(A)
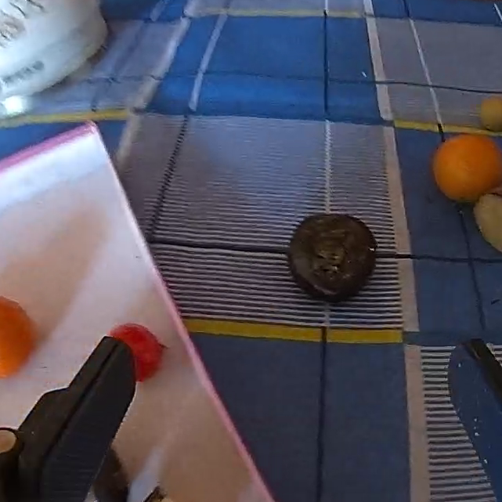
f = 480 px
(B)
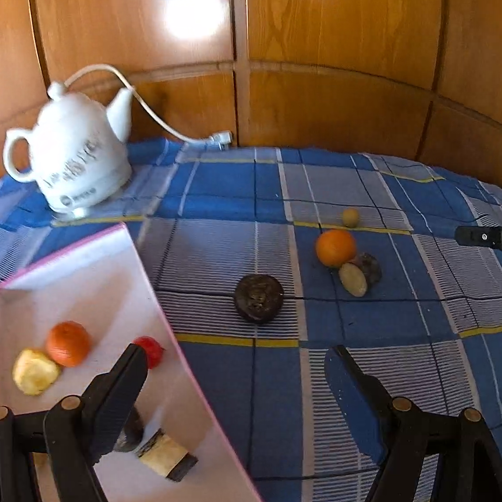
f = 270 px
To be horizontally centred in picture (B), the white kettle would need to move right.
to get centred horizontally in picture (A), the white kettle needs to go right.
